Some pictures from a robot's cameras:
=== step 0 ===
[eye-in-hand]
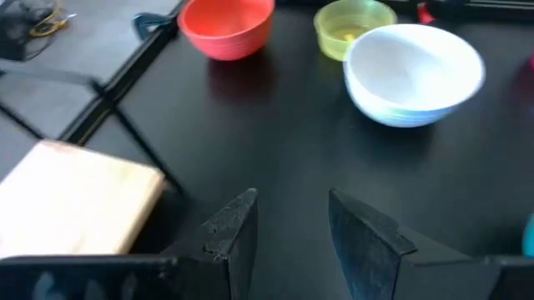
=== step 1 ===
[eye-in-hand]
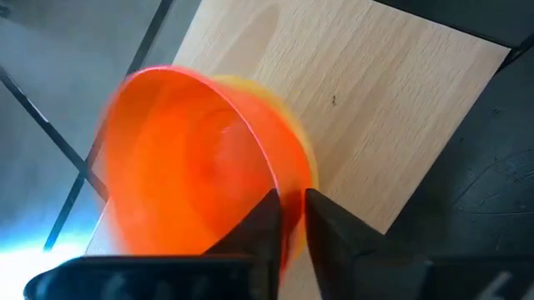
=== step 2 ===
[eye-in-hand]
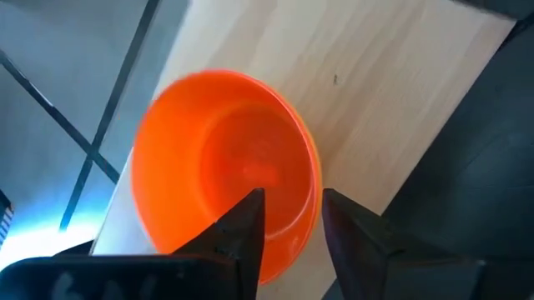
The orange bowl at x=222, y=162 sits 17 cm from the camera.
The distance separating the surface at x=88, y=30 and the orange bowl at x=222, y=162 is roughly 181 cm.
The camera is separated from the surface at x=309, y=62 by 17 cm.
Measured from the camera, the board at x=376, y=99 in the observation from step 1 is 16 cm away.
